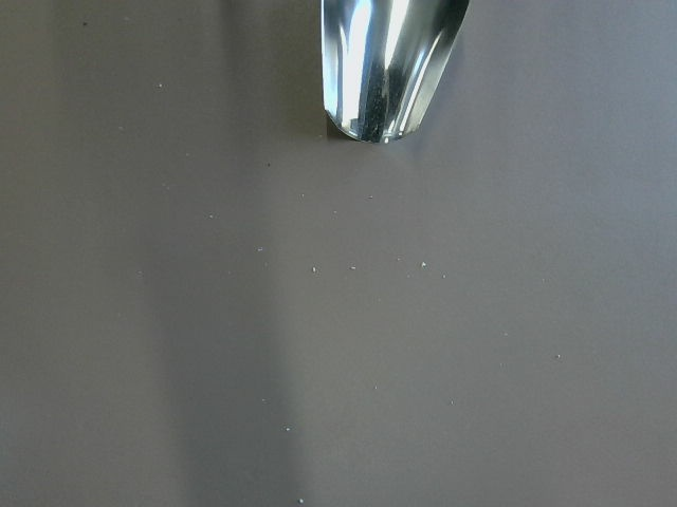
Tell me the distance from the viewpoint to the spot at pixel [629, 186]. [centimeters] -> 36
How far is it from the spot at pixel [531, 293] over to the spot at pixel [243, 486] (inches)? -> 10
